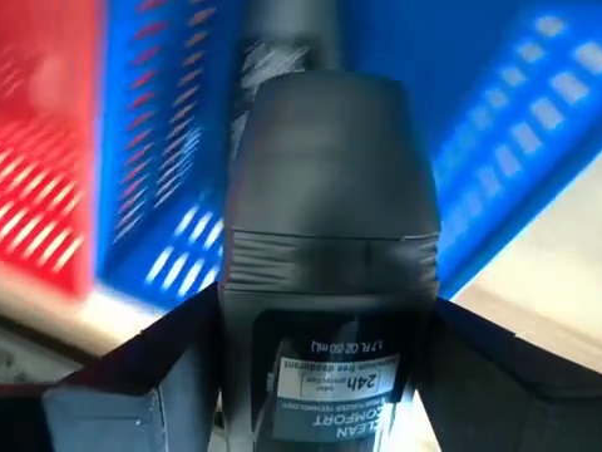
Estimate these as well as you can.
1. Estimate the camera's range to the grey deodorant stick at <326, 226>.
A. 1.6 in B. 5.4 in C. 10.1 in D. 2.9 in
D.
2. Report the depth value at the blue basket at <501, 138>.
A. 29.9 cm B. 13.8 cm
B.
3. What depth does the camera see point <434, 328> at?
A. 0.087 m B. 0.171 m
A.
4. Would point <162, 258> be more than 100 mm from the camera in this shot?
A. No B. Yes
B.
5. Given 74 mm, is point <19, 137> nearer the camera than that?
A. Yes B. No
B.
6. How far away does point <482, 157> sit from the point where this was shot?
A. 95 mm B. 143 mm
B.
